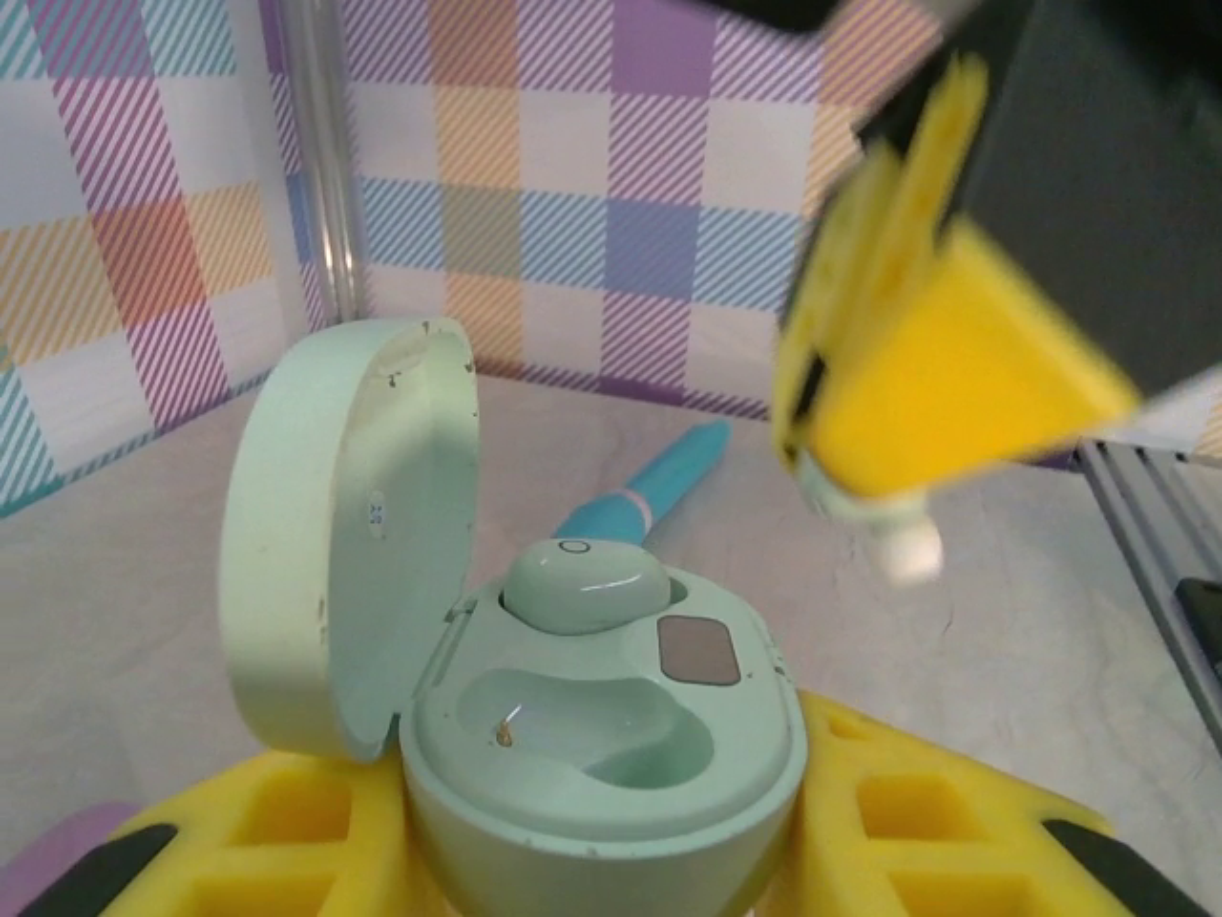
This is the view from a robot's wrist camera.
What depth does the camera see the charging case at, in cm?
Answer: 6.7 cm
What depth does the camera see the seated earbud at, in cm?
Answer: 8.5 cm
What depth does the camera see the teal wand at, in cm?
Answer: 48.1 cm
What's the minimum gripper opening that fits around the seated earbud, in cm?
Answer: 1.1 cm
